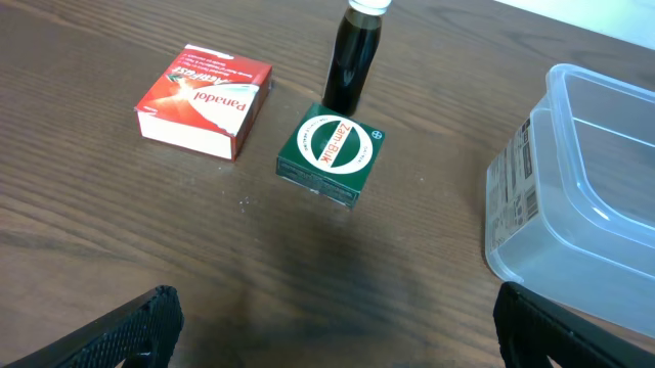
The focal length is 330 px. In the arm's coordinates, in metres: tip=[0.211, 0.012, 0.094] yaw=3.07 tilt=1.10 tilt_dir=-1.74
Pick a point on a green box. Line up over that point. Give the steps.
Green box: at (329, 153)
Where the gripper would land: (288, 360)
Offset right in the image ≈ 0.015 m
Offset up in the image ≈ 0.128 m
Image right, in the arm's axes = (cos(yaw), sin(yaw)) = (cos(3.07), sin(3.07)) = (-0.997, 0.072)
Image up, in the arm's axes = (-sin(yaw), cos(yaw)) = (-0.072, -0.997)
Move = offset right × image right + offset up × image up = 0.015 × (-0.997, 0.072) + 0.128 × (-0.072, -0.997) = (-0.024, -0.127) m
Target = tip + move = (0.211, 0.012) + (-0.024, -0.127) = (0.187, -0.115) m
Length of the move = √((-0.024)² + (-0.127)²) = 0.129 m
Already lined up (within 0.02 m)? 0.129 ≥ 0.02, so no
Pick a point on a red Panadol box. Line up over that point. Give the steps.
Red Panadol box: at (199, 106)
Where the gripper would land: (288, 360)
Offset right in the image ≈ -0.079 m
Offset up in the image ≈ 0.153 m
Image right, in the arm's axes = (cos(yaw), sin(yaw)) = (cos(3.07), sin(3.07)) = (-0.997, 0.072)
Image up, in the arm's axes = (-sin(yaw), cos(yaw)) = (-0.072, -0.997)
Move = offset right × image right + offset up × image up = -0.079 × (-0.997, 0.072) + 0.153 × (-0.072, -0.997) = (0.068, -0.158) m
Target = tip + move = (0.211, 0.012) + (0.068, -0.158) = (0.279, -0.146) m
Length of the move = √(0.068² + (-0.158)²) = 0.172 m
Already lined up (within 0.02 m)? 0.172 ≥ 0.02, so no
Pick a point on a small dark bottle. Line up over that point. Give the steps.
Small dark bottle: at (360, 29)
Where the gripper would land: (288, 360)
Offset right in the image ≈ 0.025 m
Offset up in the image ≈ 0.198 m
Image right, in the arm's axes = (cos(yaw), sin(yaw)) = (cos(3.07), sin(3.07)) = (-0.997, 0.072)
Image up, in the arm's axes = (-sin(yaw), cos(yaw)) = (-0.072, -0.997)
Move = offset right × image right + offset up × image up = 0.025 × (-0.997, 0.072) + 0.198 × (-0.072, -0.997) = (-0.039, -0.196) m
Target = tip + move = (0.211, 0.012) + (-0.039, -0.196) = (0.172, -0.184) m
Length of the move = √((-0.039)² + (-0.196)²) = 0.200 m
Already lined up (within 0.02 m)? 0.200 ≥ 0.02, so no
